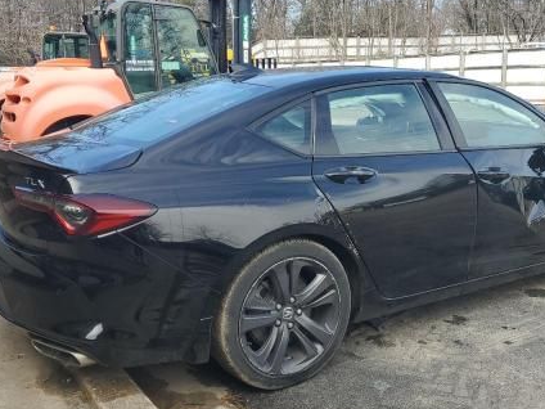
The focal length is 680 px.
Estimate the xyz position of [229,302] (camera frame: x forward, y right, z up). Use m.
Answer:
(3.08, -0.19, -0.44)

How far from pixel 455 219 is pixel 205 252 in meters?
1.53

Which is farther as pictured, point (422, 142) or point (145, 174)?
point (422, 142)

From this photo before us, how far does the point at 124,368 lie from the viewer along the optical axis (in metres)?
3.32

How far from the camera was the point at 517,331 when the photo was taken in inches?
154

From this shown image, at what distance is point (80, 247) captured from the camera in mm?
2859

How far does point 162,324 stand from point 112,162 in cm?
75

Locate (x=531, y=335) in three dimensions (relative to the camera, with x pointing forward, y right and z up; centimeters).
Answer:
(385, 151, -76)

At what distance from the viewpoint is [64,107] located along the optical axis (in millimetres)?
8006

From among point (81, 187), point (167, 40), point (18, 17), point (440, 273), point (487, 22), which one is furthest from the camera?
point (487, 22)

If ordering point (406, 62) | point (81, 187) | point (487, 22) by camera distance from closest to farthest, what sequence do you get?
point (81, 187) < point (406, 62) < point (487, 22)

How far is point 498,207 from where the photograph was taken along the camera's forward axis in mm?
3930

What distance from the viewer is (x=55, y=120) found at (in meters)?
7.95

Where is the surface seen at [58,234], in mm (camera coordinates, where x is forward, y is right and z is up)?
(2926, -895, -127)

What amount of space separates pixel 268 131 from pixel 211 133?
29 centimetres

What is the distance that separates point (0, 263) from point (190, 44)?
7.05m

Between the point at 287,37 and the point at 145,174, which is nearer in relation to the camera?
the point at 145,174

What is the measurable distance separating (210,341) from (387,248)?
105 cm

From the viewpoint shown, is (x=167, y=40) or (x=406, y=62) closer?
(x=167, y=40)

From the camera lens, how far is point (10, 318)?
3.22 metres

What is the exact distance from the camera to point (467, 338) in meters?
3.84

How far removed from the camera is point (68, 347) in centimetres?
304

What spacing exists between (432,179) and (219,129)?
1.22 m
